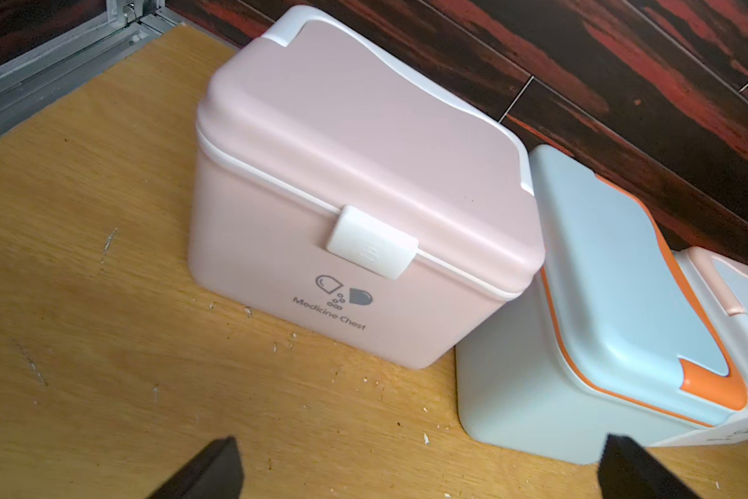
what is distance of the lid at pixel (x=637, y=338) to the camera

Approx. 230 mm

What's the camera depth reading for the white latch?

Approx. 211 mm

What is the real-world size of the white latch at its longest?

Approx. 47 mm

